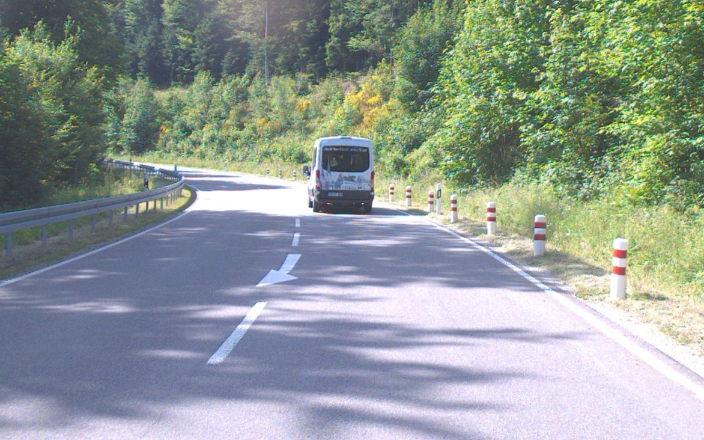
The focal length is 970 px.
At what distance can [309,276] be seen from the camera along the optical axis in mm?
14172

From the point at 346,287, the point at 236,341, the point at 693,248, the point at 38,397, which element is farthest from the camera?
the point at 693,248

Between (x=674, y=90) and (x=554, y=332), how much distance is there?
11.4 m

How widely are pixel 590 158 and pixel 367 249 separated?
8.74 meters

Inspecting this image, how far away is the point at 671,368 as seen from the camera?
25.3 ft

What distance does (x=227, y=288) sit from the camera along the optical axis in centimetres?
1285

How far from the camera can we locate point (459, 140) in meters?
35.7

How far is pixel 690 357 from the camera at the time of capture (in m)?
8.27

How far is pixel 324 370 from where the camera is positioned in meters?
7.71

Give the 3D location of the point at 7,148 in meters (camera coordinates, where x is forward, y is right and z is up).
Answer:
(34.69, -11.98, 2.39)

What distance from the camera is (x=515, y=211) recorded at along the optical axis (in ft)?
91.1

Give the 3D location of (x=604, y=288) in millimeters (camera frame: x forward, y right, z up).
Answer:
(12751, 3354, -868)

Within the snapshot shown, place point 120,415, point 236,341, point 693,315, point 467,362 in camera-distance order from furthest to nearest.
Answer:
point 693,315
point 236,341
point 467,362
point 120,415

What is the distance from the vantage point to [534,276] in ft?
47.2

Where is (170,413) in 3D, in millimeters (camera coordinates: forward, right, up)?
(6366, -1157, -1177)

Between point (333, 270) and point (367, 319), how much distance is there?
4.98 m

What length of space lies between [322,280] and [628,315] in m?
4.71

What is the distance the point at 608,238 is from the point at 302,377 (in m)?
12.6

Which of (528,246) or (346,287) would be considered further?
(528,246)

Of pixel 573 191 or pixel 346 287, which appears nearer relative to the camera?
pixel 346 287

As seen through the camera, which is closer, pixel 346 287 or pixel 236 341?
pixel 236 341

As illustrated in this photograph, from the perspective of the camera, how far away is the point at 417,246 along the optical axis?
19764mm

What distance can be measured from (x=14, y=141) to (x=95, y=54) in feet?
105
